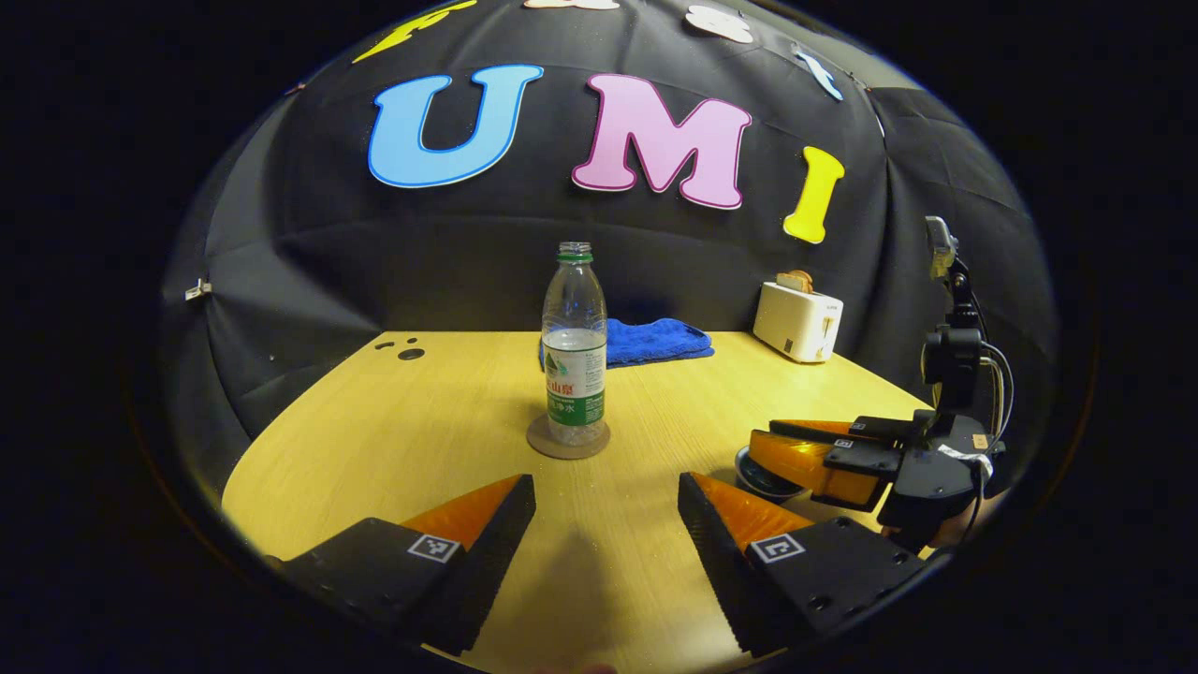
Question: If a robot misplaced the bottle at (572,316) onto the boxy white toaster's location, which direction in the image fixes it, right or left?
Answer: Left.

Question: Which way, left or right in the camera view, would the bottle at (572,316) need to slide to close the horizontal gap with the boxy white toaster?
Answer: Right.

